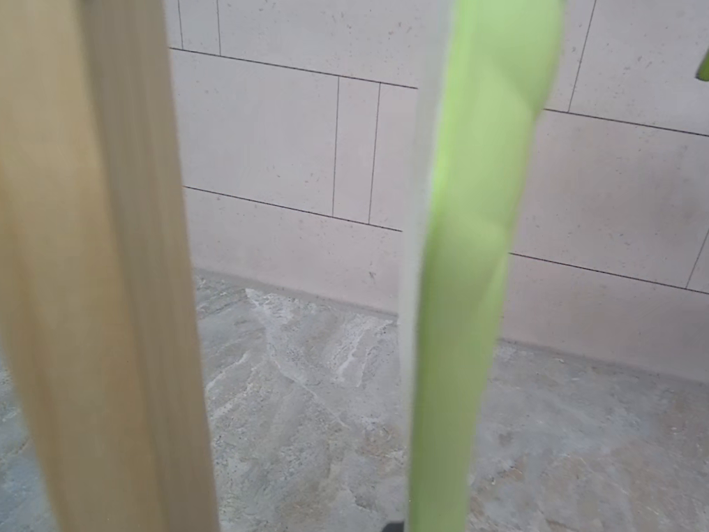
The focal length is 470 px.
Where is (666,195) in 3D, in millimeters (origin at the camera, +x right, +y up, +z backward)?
(259, 54, -356)

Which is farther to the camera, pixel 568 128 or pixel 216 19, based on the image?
pixel 216 19

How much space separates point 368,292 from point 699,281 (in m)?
0.307

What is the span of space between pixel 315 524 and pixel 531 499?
13.1 cm

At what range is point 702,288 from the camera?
372 mm

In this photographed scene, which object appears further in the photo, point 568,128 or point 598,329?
point 598,329

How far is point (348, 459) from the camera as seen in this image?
0.303 m

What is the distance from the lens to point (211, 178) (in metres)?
0.493

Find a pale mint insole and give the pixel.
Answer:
(480, 179)

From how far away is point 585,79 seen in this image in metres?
0.347

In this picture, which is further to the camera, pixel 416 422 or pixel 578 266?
pixel 578 266

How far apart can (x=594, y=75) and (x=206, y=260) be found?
0.415m

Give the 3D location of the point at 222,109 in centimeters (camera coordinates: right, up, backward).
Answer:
(-11.9, 13.7, -46.1)

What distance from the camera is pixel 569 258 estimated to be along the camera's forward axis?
401 millimetres

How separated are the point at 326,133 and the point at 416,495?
39.7 cm

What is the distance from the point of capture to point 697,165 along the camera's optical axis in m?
0.340

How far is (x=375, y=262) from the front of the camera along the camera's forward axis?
0.468 meters

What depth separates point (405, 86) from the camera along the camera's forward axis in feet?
1.298
